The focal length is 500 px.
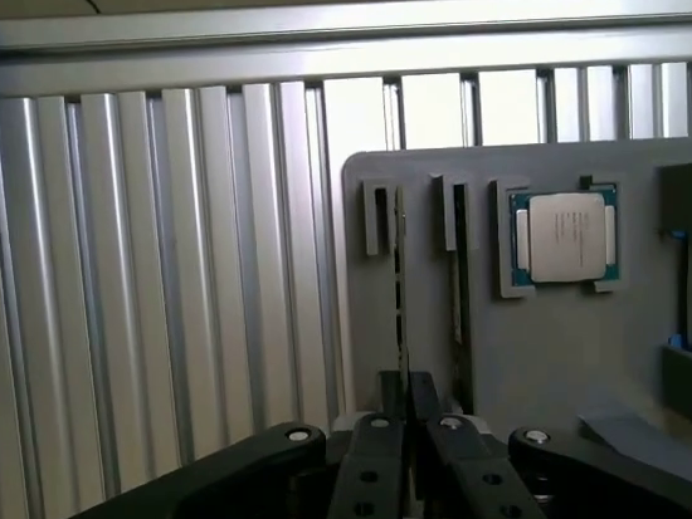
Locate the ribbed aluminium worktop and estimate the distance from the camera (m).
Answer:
(152, 294), 0.256 m

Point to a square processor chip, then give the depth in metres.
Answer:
[565, 238], 0.232 metres

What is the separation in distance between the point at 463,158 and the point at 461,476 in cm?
18.7

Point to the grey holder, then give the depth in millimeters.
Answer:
(530, 370), 252 millimeters

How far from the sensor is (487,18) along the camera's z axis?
24.4 centimetres

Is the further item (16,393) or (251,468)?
(16,393)

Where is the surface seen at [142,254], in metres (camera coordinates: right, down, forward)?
(-0.103, -0.003, 0.255)

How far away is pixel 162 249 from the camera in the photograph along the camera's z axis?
0.26m

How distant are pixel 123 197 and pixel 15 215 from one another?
5.5 cm

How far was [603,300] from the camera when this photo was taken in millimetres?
249

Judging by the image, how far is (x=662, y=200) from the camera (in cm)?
24.3

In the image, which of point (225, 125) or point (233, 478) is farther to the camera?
point (225, 125)

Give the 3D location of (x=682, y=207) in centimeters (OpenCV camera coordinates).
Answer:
(16.1, -2.5, 22.8)

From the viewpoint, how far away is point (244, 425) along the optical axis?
261 mm

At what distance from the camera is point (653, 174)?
0.24 metres

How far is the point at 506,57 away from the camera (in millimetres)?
248

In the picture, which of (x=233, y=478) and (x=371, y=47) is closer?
(x=233, y=478)

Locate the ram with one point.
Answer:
[400, 294]

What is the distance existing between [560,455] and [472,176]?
17.1 centimetres

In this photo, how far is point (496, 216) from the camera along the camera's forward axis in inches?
9.29
